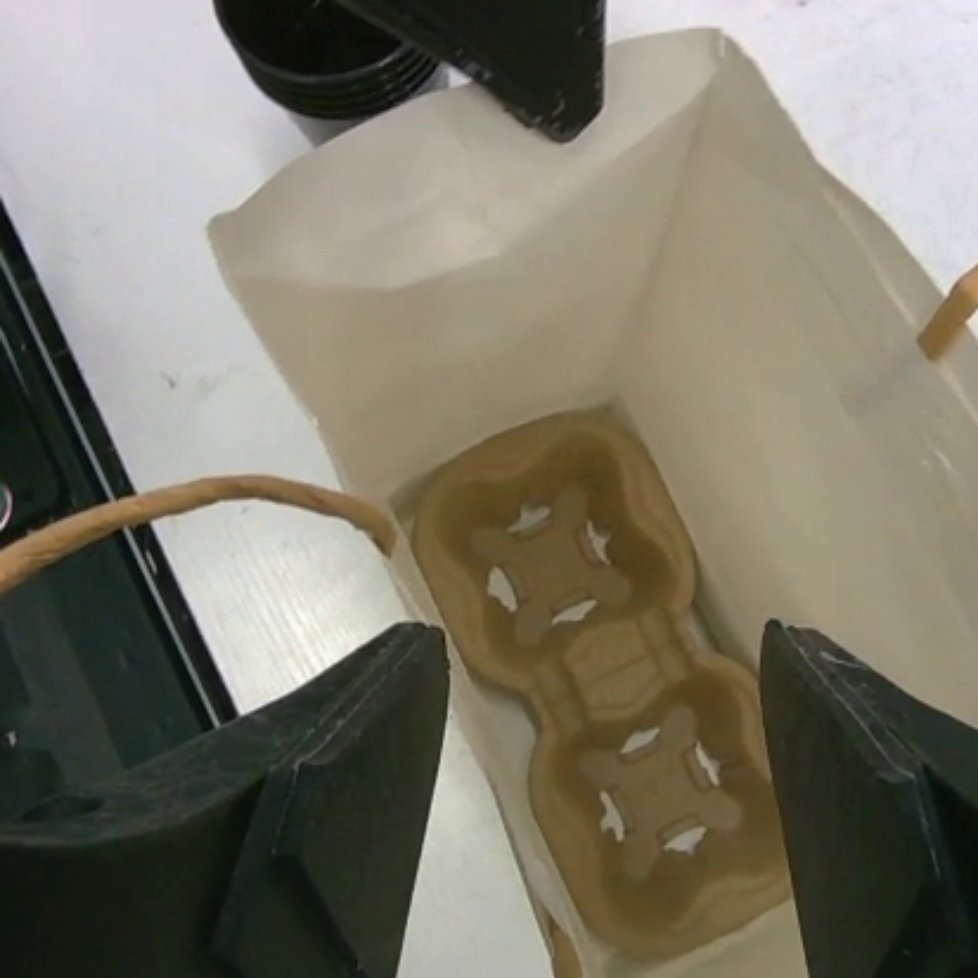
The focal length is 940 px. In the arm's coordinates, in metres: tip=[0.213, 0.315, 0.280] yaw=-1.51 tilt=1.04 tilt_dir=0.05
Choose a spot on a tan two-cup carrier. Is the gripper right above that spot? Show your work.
Tan two-cup carrier: at (586, 697)
Where the gripper would land: (586, 627)
Offset right in the picture ≈ -0.001 m
Offset up in the picture ≈ -0.028 m
Picture right, in the arm's axes = (cos(yaw), sin(yaw)) = (cos(-1.51), sin(-1.51)) = (0.061, -0.998)
Picture up, in the arm's axes = (-sin(yaw), cos(yaw)) = (0.998, 0.061)
Move = offset right × picture right + offset up × picture up = -0.001 × (0.061, -0.998) + (-0.028) × (0.998, 0.061) = (-0.028, -0.001) m
Goal = tip + move = (0.213, 0.315) + (-0.028, -0.001) = (0.185, 0.314) m
Length of the move = √((-0.028)² + (-0.001)²) = 0.028 m
Lined up (within 0.02 m)? 0.028 ≥ 0.02, so no
